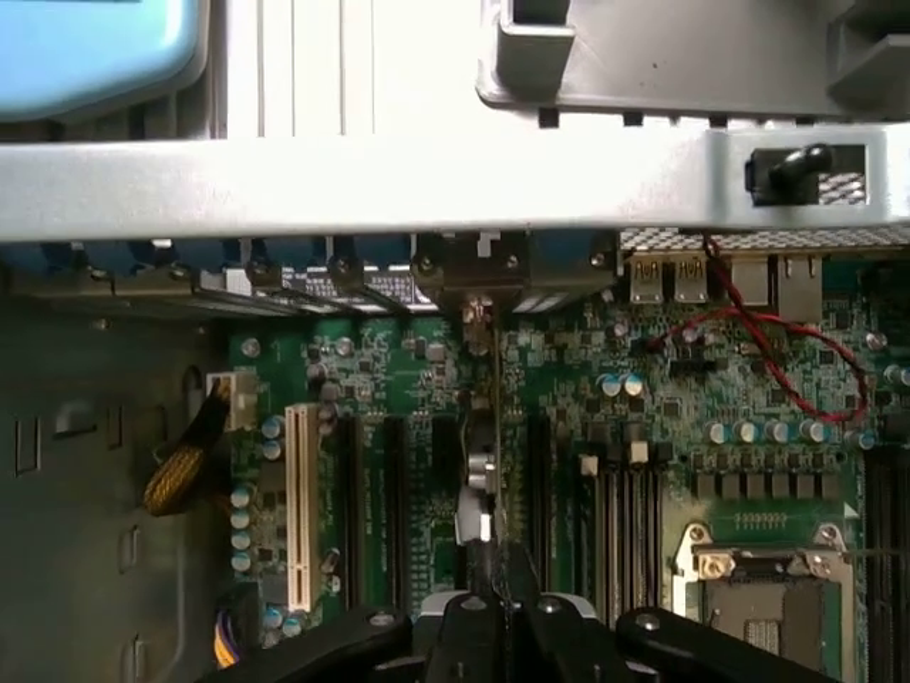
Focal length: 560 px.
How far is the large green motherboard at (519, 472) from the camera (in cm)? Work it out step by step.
True size ≈ 28.4 cm
Edge pixels: (235, 472), (892, 472)
Size in pixels = 892 − 235 = 657 px
Depth = focal length × true size / size in pixels = 560 × 28.4 / 657 = 24.2 cm
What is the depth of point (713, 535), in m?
0.240
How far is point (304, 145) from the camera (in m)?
0.094
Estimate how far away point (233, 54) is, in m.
0.265
